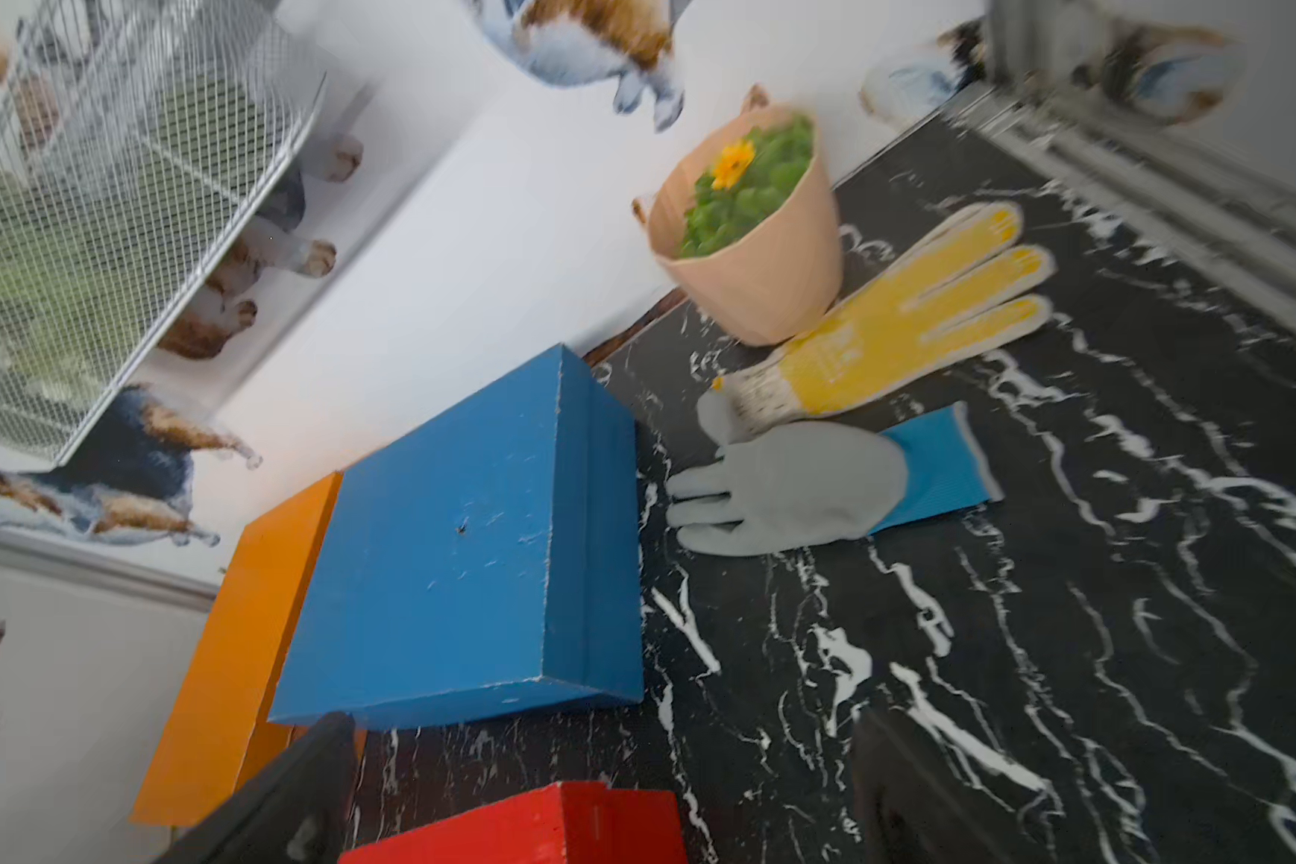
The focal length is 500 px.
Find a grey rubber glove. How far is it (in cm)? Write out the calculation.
Position in the image: (807, 485)
Edges: (685, 469), (887, 513)
Size in pixels = sqrt((887 - 685)^2 + (513 - 469)^2) = 207 px
Real size ≈ 14.7 cm
Distance from the camera = focal length * real size / size in pixels = 500 * 14.7 / 207 = 35.5 cm
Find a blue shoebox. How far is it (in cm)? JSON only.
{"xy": [474, 590], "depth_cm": 35.5}
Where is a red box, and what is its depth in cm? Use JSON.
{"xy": [574, 836], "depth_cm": 24.4}
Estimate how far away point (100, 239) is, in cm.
32.3
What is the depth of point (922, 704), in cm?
27.1
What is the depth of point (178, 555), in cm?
76.7
